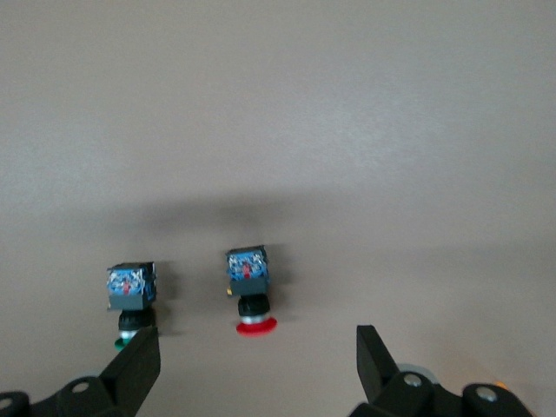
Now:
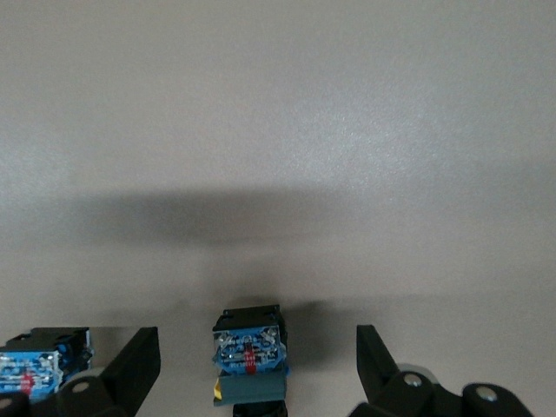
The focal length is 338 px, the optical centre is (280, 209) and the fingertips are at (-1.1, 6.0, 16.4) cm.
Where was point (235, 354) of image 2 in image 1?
[238, 268]
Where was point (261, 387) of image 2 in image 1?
[253, 286]
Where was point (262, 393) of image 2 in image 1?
[254, 289]
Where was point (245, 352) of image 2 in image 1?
[243, 266]
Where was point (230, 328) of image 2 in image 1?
[235, 254]
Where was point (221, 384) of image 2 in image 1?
[231, 286]
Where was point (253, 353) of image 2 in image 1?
[247, 267]
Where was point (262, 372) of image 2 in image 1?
[253, 277]
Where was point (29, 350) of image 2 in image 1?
[126, 269]
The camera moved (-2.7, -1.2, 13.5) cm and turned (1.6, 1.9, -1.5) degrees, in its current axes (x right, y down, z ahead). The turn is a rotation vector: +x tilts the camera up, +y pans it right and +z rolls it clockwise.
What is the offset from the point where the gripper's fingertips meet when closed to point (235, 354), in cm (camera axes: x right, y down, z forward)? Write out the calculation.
Match in image 1: (238, 268)
Lens distortion: small
Corrected for the turn = (238, 268) rotated by (-1.6, -1.9, 1.5) degrees = (225, 277)
Parallax in y = 277 - 354 = -77 px
Pixels from centre = 277 - 209 = 68 px
Depth = (focal length · move down - pixels from centre · move ahead) / parallax = (338 · (-1.2) - 68 · 13.5) / (-77) = (-405.6 - 918) / (-77) = -1323.6 / (-77) = 17.2 cm
Right of the camera = (x - centre x) · depth / focal length = (235 - 280) · 17.2 / 338 = -2.3 cm
Down from the camera = (y - centre y) · depth / focal length = (354 - 209) · 17.2 / 338 = 7.4 cm
From the fingertips = (right, down, depth) - fingertips = (-2.3, 7.4, 17.2) - (-1.1, 6.0, 16.4) = (-1.2, 1.4, 0.8) cm
Between the fingers? maybe
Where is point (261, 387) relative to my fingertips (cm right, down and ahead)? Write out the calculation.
Match in image 1: (253, 286)
Lens distortion: small
Corrected for the turn = (253, 286) rotated by (-1.6, -1.9, 1.5) degrees = (239, 295)
Parallax in y = 295 - 387 = -92 px
Pixels from centre = 295 - 209 = 86 px
Depth = (focal length · move down - pixels from centre · move ahead) / parallax = (338 · (-1.2) - 86 · 13.5) / (-92) = (-405.6 - 1161) / (-92) = -1566.6 / (-92) = 17.0 cm
Right of the camera = (x - centre x) · depth / focal length = (261 - 280) · 17.0 / 338 = -1.0 cm
Down from the camera = (y - centre y) · depth / focal length = (387 - 209) · 17.0 / 338 = 9.0 cm
From the fingertips = (right, down, depth) - fingertips = (-1.0, 9.0, 17.0) - (-1.1, 6.0, 16.4) = (0.1, 3.0, 0.6) cm
Between the fingers? no
